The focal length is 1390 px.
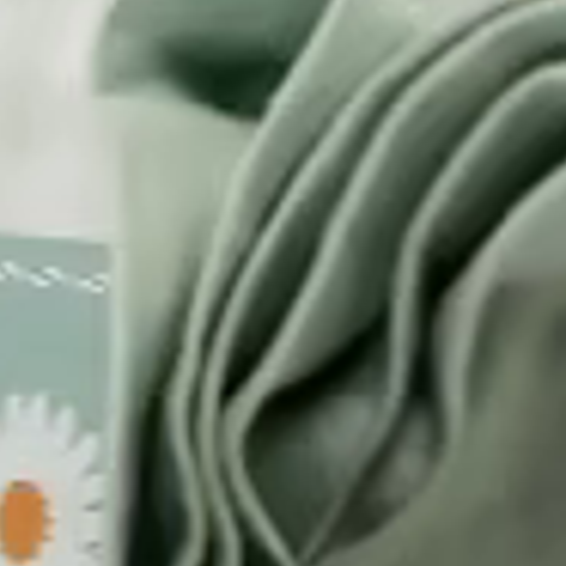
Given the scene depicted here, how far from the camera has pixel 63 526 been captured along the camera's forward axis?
1.962ft

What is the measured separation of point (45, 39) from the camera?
661 millimetres

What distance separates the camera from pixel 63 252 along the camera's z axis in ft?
2.056

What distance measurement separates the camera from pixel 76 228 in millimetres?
625

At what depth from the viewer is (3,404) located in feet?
2.096

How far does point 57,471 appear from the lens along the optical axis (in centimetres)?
60.7

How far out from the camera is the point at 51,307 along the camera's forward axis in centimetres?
62.6
